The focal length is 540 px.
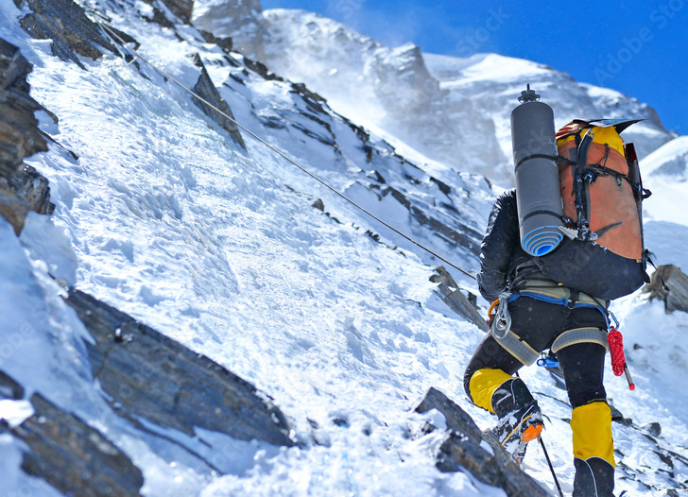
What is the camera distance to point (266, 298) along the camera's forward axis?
4.57 m

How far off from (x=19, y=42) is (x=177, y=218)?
3.73m

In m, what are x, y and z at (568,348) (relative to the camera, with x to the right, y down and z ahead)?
(1.42, 0.63, 3.34)

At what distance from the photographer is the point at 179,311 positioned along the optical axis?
10.5ft

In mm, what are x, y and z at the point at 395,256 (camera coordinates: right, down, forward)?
(935, 141, 9640)

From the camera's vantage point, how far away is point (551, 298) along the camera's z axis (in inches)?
135

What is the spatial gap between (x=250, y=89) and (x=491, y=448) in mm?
16676

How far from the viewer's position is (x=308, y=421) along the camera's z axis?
9.21 ft

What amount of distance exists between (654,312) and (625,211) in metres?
10.1

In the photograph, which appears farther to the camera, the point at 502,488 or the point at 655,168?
the point at 655,168

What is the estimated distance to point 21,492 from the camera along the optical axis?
73.0 inches

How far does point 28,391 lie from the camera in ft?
6.99

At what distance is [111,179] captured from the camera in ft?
14.8

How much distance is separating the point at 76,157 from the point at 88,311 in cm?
221

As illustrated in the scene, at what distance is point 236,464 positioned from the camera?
93.8 inches

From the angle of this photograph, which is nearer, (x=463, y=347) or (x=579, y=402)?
(x=579, y=402)

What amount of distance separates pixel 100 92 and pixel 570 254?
19.6ft

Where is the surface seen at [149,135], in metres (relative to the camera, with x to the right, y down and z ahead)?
(-2.37, -1.39, 6.87)

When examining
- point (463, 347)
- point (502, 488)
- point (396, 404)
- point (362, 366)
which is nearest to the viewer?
point (502, 488)

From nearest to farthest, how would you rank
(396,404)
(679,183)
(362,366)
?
1. (396,404)
2. (362,366)
3. (679,183)

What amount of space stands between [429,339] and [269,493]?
3.98 metres

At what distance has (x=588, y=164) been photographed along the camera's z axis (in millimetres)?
3439

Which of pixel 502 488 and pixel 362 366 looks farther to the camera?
pixel 362 366
